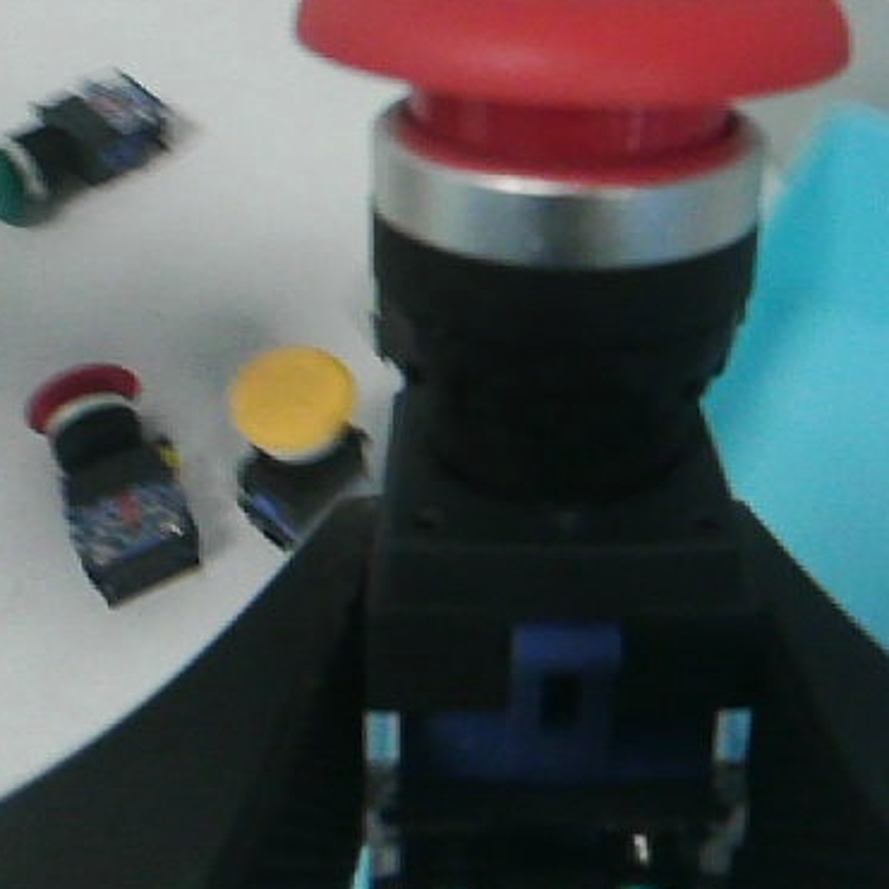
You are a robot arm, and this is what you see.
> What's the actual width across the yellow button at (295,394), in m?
The yellow button at (295,394) is approximately 0.039 metres in width.
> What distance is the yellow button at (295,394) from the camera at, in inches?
The range from the camera to the yellow button at (295,394) is 14.8 inches.
